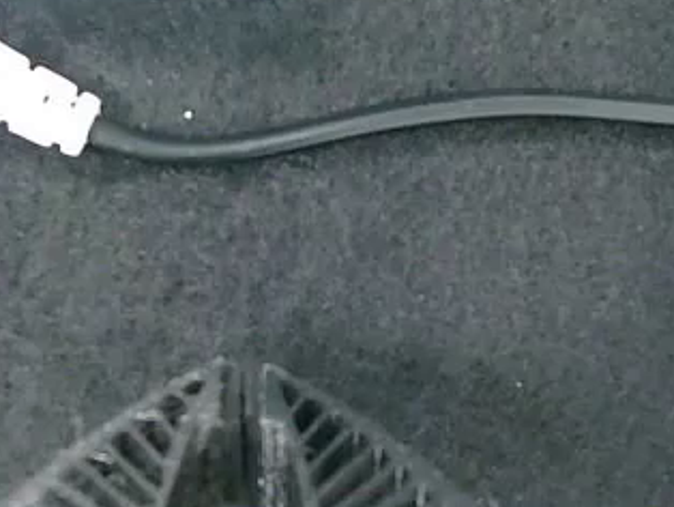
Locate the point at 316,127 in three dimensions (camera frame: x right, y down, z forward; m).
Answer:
(-0.003, -0.017, 0.135)

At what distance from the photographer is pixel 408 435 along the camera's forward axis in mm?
135

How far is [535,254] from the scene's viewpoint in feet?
0.452

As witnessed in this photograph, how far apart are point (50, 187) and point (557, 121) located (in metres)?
0.072

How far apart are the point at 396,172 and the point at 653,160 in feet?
0.121

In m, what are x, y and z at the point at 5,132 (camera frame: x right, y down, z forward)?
(-0.046, -0.017, 0.133)

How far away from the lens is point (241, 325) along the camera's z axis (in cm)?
13.5

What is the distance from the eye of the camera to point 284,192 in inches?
5.34

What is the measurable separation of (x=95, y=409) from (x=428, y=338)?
0.047 meters

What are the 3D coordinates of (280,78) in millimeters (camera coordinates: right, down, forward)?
(-8, -25, 136)

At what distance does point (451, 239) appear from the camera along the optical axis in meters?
0.137

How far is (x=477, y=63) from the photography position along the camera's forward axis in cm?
13.8

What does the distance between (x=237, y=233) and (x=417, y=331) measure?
0.094 ft

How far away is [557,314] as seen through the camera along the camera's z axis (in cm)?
13.8

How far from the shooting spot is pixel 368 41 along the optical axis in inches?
5.41

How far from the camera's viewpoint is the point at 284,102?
13.6cm
